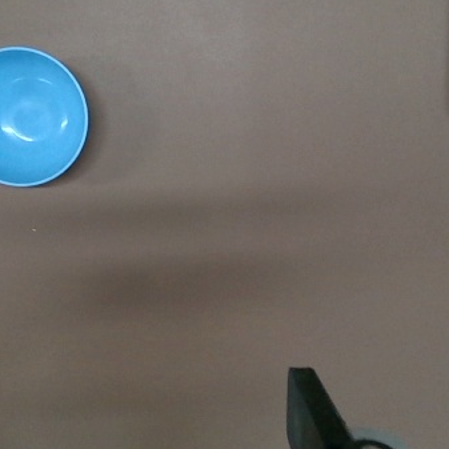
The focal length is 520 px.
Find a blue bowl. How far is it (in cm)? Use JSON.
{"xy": [19, 111], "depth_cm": 53.2}
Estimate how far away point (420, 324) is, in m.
0.582
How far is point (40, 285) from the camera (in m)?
0.575
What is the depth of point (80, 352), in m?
0.587
